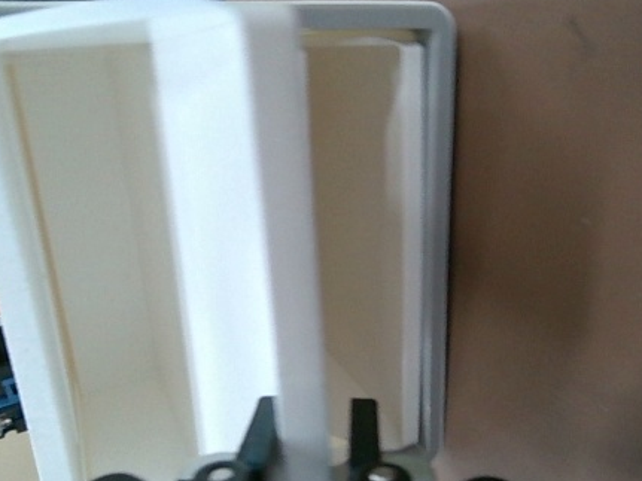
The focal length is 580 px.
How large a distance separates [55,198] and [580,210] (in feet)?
0.898

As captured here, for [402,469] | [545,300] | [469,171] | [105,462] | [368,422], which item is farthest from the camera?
[105,462]

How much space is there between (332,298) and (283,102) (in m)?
0.325

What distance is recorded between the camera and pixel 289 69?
0.405ft

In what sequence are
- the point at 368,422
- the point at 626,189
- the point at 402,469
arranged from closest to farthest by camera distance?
the point at 402,469, the point at 368,422, the point at 626,189

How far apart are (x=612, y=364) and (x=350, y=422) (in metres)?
0.147

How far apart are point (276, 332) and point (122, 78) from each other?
216 millimetres

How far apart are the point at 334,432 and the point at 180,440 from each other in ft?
0.349

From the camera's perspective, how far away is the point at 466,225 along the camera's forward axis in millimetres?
315

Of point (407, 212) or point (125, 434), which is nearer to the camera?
point (407, 212)

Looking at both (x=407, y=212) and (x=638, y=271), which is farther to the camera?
(x=407, y=212)

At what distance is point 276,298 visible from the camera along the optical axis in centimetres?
13.0

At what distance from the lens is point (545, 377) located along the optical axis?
0.274 m

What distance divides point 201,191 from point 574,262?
0.161 metres

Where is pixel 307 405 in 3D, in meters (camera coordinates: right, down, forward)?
(-0.003, 0.039, 0.137)

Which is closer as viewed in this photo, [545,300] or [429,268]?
[545,300]

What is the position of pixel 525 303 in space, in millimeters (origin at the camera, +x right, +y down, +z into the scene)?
(101, 31, 280)

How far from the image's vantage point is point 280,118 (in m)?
0.124

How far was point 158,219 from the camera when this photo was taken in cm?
31.9

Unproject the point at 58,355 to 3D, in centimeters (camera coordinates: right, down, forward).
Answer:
(-11.0, 4.8, 25.0)

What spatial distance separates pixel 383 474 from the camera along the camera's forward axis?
0.118 m

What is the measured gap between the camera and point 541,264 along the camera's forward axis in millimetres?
266

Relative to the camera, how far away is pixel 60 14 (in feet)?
0.638
